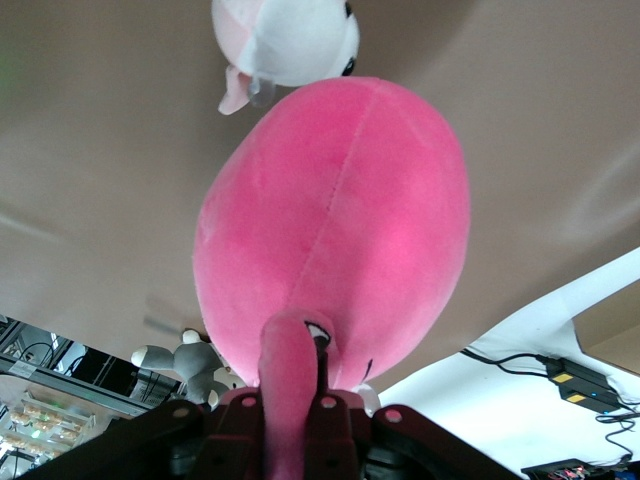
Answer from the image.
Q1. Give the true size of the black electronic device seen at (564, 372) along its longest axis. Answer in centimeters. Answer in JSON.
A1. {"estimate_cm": 13.9}

